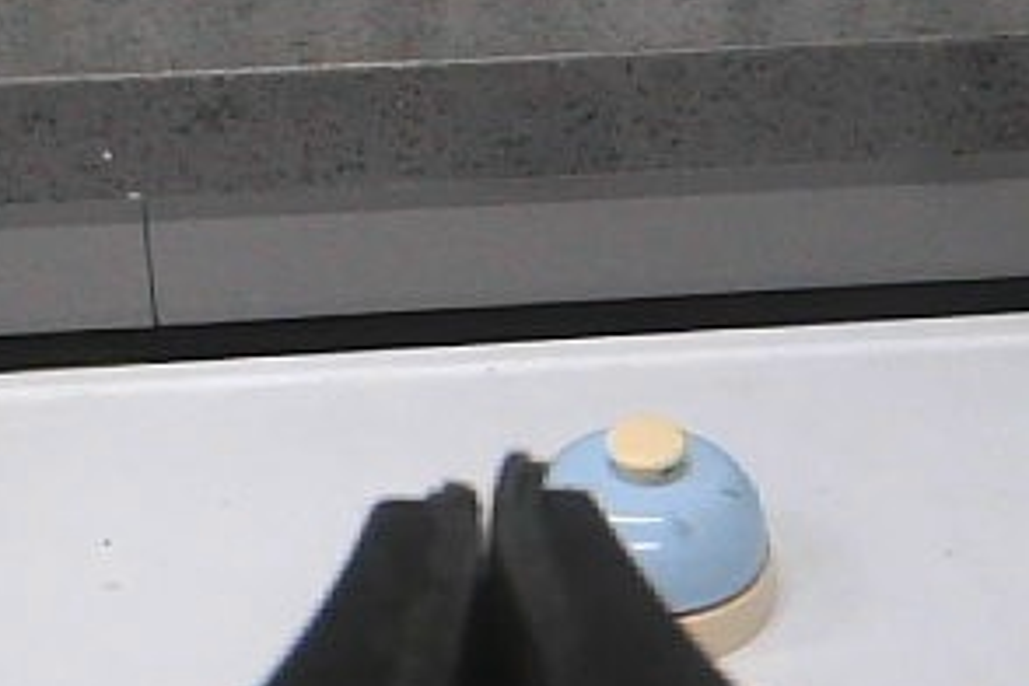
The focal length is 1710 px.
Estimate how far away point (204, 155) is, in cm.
50.7
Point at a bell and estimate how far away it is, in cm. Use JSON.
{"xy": [673, 533], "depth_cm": 39.8}
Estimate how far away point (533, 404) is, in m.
0.511
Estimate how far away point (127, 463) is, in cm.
48.6
